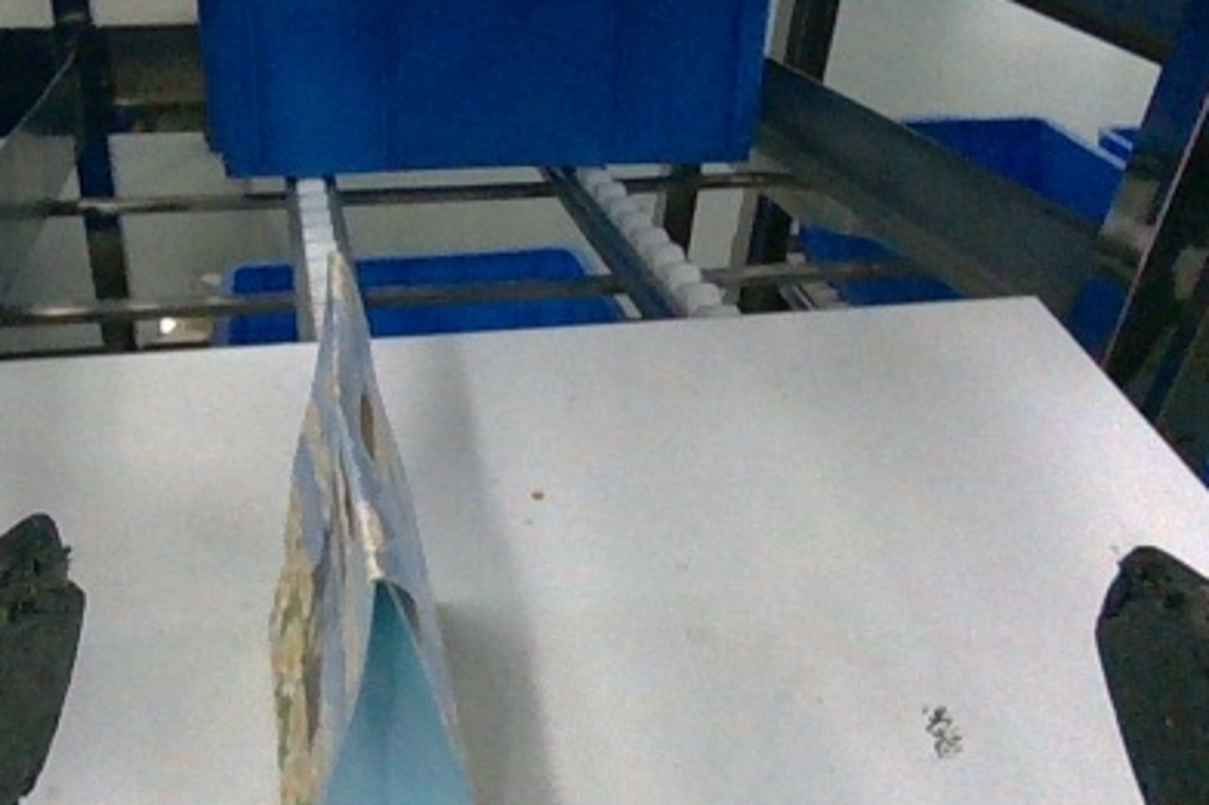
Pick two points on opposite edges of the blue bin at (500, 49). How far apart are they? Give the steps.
Actual size ≈ 44.0 cm
Edge pixels: (205, 49), (760, 49)
Size in the image = 760 − 205 = 555 px
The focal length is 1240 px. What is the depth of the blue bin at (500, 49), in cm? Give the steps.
Distance = focal length × actual size ÷ size in the image = 1240 × 44.0 ÷ 555 = 98.3 cm
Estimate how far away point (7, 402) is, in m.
0.529
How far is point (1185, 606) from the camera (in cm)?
9.2
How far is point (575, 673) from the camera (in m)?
0.423
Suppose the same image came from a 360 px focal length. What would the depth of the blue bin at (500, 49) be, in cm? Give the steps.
Distance = focal length × actual size ÷ size in the image = 360 × 44.0 ÷ 555 = 28.5 cm
